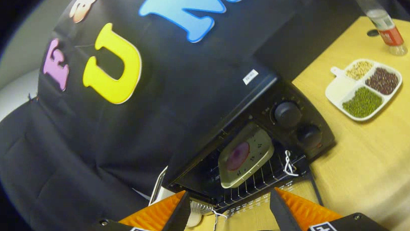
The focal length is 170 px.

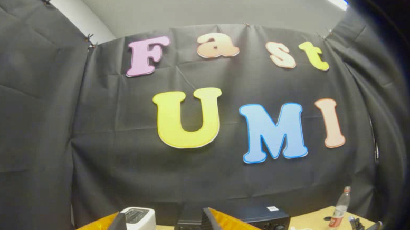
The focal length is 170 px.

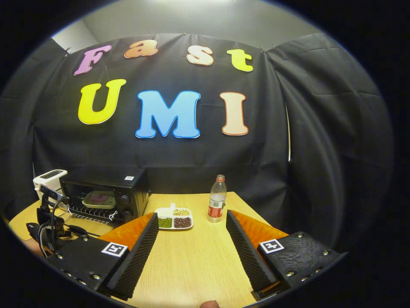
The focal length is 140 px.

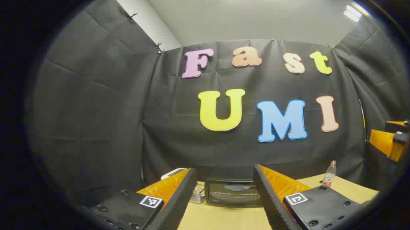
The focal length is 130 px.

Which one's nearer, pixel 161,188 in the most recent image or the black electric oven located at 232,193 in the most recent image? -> Pixel 161,188 in the most recent image.
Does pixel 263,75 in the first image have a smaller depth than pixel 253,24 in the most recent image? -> Yes.
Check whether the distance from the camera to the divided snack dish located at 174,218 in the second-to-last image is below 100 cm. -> Yes.
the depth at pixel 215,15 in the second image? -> 207.5 cm.
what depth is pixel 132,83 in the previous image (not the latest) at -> 57.5 cm.
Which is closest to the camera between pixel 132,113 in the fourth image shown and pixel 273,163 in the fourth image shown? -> Pixel 273,163 in the fourth image shown.
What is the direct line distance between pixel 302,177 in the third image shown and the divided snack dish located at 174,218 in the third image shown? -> 79.6 cm.
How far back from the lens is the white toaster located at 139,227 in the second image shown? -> 37.9 cm.
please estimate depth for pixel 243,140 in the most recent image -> 81.8 cm.
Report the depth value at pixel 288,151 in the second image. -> 77.8 cm.
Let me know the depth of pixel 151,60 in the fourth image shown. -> 115.7 cm.
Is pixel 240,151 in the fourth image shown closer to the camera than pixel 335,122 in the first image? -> No.
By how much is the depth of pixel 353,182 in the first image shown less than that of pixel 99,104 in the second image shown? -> 70.5 cm.
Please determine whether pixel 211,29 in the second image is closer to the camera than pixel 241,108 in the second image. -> No.
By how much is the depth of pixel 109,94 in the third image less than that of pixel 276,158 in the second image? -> 21.5 cm.
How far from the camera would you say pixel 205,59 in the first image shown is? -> 46.7 cm.
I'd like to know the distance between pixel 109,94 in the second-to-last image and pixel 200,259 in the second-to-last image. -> 92.3 cm.
